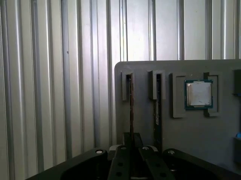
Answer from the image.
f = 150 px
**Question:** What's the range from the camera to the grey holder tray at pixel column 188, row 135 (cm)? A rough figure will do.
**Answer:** About 20 cm.

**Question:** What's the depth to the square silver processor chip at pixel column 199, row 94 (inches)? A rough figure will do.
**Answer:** 7 in or so.

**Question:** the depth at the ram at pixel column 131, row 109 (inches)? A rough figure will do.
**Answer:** The ram at pixel column 131, row 109 sits about 7 in away.

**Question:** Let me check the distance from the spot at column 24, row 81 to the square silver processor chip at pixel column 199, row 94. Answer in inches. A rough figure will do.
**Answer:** Roughly 9 in.

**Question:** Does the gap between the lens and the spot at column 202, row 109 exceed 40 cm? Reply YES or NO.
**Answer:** NO.

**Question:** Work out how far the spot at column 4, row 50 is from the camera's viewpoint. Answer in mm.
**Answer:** Maybe 198 mm.

